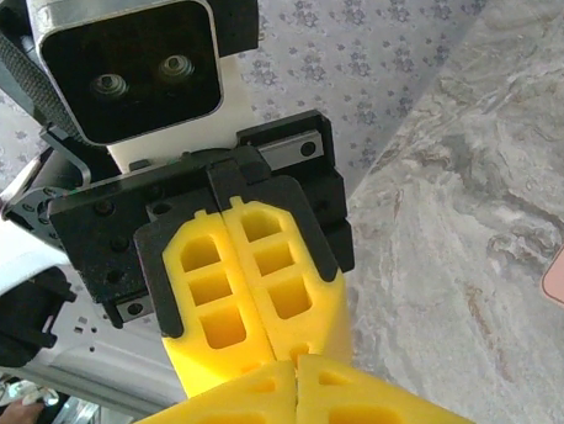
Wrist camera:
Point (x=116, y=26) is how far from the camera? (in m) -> 0.108 metres, roughly.
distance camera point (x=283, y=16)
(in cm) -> Roughly 74.6 centimetres.
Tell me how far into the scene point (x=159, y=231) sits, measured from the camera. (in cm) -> The camera is 14.9 centimetres from point (x=159, y=231).
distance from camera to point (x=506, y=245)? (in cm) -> Somewhere near 51.8 centimetres.
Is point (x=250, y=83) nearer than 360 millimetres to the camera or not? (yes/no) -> No
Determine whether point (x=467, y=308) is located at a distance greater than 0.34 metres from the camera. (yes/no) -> Yes
